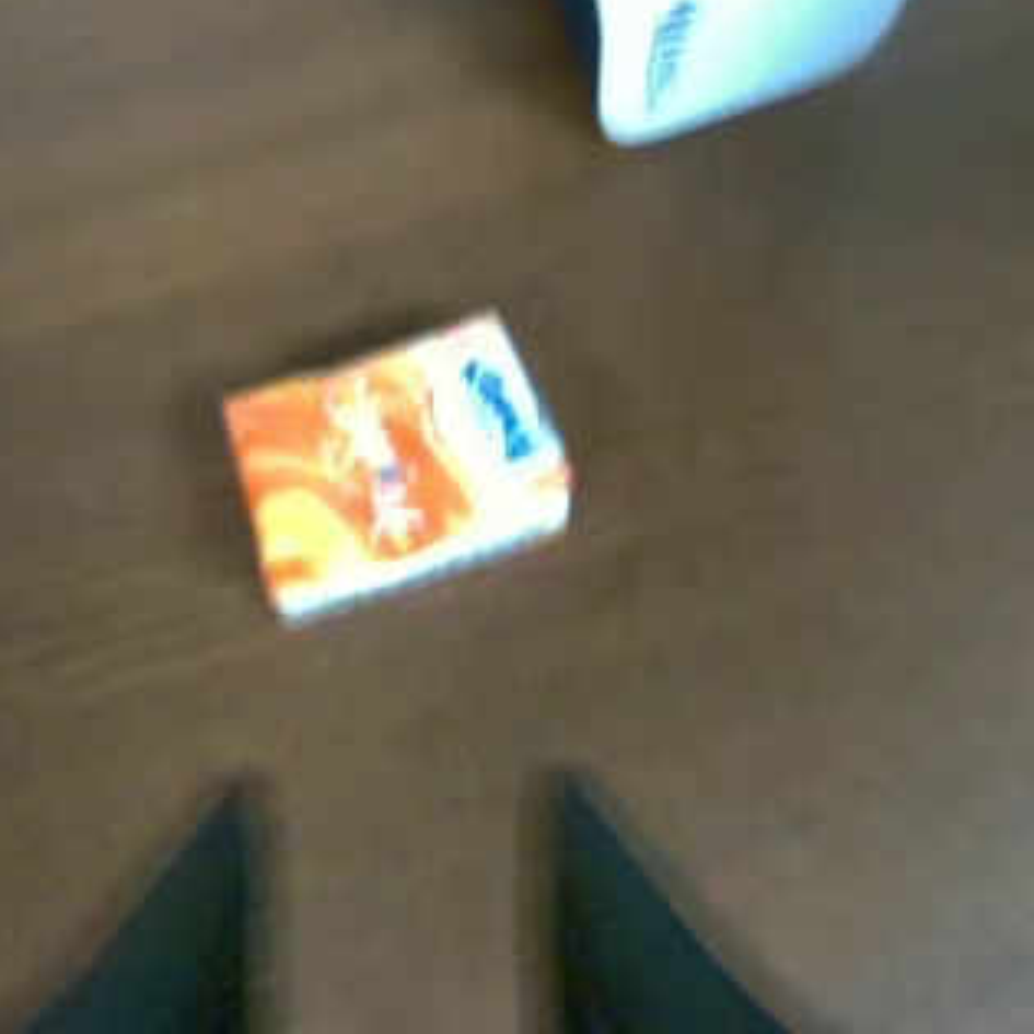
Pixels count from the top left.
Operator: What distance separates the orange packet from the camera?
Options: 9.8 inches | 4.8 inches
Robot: 9.8 inches
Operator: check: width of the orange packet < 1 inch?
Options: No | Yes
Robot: No
